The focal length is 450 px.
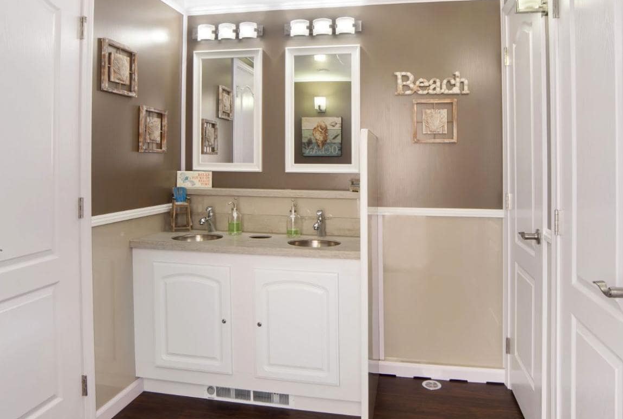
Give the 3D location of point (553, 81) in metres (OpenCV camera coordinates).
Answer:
(0.90, -0.48, 1.59)

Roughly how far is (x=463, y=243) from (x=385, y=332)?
73cm

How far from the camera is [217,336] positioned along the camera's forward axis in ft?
8.17

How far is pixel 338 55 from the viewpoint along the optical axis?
2.78 m

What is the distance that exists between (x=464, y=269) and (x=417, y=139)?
2.71 ft

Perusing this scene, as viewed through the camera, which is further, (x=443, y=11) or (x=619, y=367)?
(x=443, y=11)

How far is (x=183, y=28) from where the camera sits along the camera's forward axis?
292 centimetres

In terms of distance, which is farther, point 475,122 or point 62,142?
point 475,122

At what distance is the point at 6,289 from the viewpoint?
5.83ft

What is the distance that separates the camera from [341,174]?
2856 mm

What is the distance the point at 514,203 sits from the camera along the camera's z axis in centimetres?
236

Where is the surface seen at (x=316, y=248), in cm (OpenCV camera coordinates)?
(3, 19, 235)

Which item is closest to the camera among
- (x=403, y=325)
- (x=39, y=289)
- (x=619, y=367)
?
(x=619, y=367)

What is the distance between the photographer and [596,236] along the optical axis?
1313mm

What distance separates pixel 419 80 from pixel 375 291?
1302 mm

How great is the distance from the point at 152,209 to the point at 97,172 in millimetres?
537

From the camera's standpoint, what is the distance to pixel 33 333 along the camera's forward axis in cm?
192

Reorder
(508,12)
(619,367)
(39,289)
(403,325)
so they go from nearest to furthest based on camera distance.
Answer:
1. (619,367)
2. (39,289)
3. (508,12)
4. (403,325)

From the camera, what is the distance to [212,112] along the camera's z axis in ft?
9.77

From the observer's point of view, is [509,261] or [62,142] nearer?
[62,142]

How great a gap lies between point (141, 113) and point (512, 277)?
224 cm

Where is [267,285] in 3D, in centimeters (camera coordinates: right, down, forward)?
(-22, 38, 240)

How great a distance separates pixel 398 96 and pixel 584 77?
1.47m
